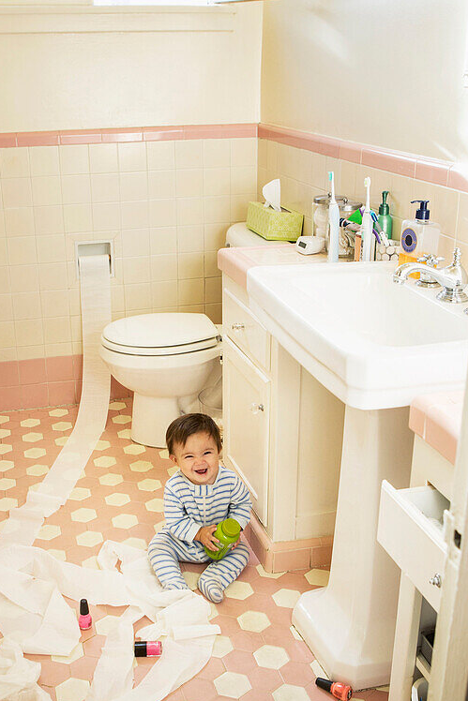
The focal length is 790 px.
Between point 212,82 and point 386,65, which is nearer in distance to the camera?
point 386,65

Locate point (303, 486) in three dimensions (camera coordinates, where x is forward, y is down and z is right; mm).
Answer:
(2308, 396, 200)

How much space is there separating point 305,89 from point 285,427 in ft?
4.56

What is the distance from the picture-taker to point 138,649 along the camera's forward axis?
6.58ft

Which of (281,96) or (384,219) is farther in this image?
(281,96)

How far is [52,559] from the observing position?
235 cm

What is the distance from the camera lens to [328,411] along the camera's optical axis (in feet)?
7.40

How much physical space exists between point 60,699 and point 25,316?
1.88 m

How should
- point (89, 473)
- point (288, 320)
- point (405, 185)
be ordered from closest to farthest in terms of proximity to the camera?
point (288, 320)
point (405, 185)
point (89, 473)

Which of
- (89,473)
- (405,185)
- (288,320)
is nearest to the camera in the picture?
(288,320)

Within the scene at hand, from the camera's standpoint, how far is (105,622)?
7.05 feet

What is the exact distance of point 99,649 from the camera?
2055mm

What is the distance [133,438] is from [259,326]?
1.13 m

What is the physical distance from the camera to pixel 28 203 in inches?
128

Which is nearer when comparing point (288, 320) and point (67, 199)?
point (288, 320)

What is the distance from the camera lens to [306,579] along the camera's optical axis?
236 cm

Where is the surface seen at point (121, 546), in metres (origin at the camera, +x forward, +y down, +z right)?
(2.46, 0.62, -0.35)

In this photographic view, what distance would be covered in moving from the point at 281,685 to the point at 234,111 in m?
2.37

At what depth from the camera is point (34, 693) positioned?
1.84 metres

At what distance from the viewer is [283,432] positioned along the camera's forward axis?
2246 millimetres

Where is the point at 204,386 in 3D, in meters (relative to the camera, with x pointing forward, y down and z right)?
(3.15, 0.14, -0.12)

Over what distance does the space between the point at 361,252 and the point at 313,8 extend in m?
0.99

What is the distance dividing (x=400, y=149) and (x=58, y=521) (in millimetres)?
1606
